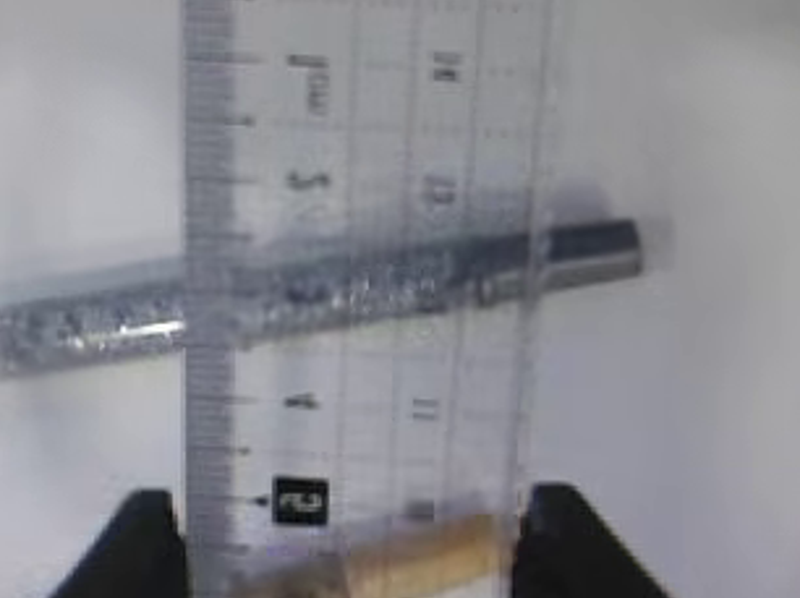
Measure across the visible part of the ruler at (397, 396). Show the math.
Real size: about 3.1 cm
Endpoints: (186, 396), (526, 396)
Size in pixels = 526 - 186 = 340 px
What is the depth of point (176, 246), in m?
0.255
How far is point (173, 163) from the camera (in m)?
0.255
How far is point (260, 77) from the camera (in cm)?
10.4
